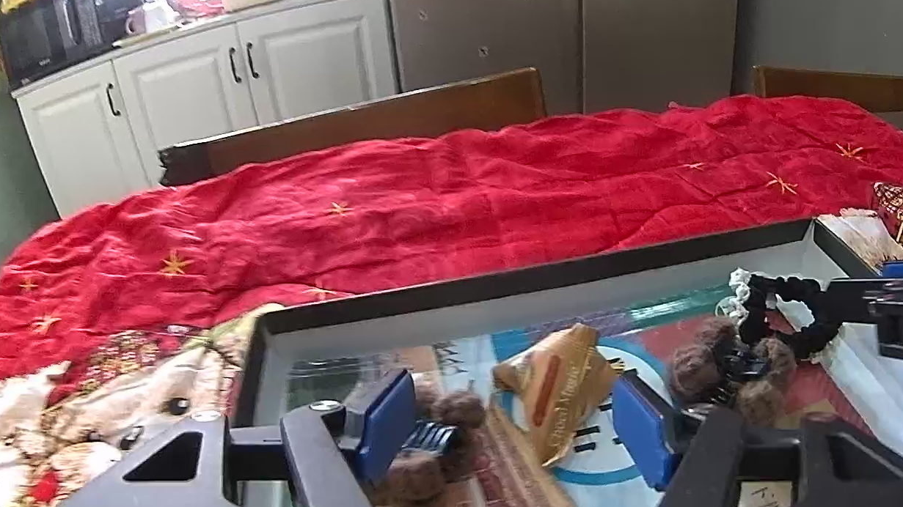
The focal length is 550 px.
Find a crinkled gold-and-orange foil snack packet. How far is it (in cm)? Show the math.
Pixel: (559, 389)
Opposite edges: (538, 342), (581, 424)
Span in pixels = √((581 − 538)² + (424 − 342)²) = 93 px
Real span ≈ 3.8 cm
Distance = focal length × real span / span in pixels = 550 × 3.8 / 93 = 22.5 cm
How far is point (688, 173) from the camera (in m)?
0.421
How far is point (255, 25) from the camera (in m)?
1.365
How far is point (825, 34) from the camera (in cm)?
110.5
